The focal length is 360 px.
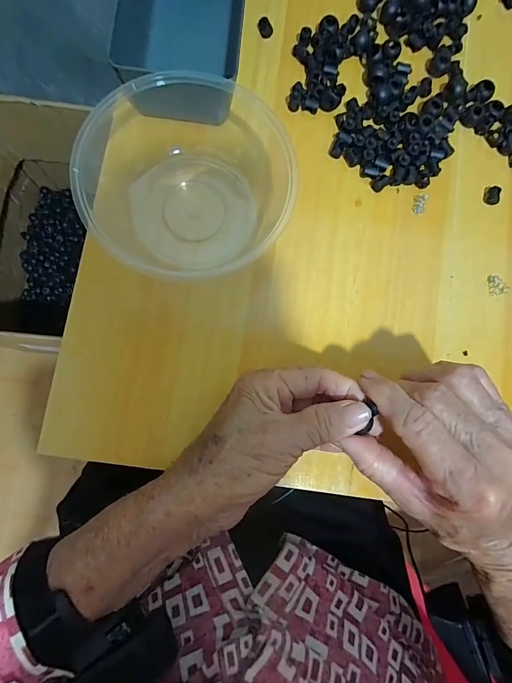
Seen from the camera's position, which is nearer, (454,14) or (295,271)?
(295,271)

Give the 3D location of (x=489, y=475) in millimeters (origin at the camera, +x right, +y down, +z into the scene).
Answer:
(116, 66, 177)

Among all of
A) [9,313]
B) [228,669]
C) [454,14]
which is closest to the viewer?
[228,669]

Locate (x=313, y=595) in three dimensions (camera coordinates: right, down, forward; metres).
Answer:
(0.046, 0.203, 0.285)

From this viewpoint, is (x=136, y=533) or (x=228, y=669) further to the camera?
(x=228, y=669)

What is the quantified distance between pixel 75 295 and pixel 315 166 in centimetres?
22.2

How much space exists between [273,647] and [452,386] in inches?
7.93

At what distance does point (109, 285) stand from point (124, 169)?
0.09 m

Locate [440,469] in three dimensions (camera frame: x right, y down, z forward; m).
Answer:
(0.095, 0.066, 0.184)

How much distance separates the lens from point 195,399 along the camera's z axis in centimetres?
26.8

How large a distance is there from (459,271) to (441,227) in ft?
0.13

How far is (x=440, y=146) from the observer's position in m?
0.31

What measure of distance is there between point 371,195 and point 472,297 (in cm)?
11.9

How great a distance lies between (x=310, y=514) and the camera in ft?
1.16

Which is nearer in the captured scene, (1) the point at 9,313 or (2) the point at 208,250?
(2) the point at 208,250

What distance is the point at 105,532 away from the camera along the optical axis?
7.65 inches

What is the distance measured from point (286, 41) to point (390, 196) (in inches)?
6.67

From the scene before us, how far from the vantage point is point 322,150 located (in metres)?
0.31

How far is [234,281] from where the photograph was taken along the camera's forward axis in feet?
0.93

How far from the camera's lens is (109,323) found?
0.891 ft

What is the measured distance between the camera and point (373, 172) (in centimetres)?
30.0

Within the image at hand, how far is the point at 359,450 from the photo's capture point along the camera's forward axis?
0.21 m

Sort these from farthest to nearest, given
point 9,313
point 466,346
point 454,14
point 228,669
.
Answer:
point 9,313, point 454,14, point 466,346, point 228,669
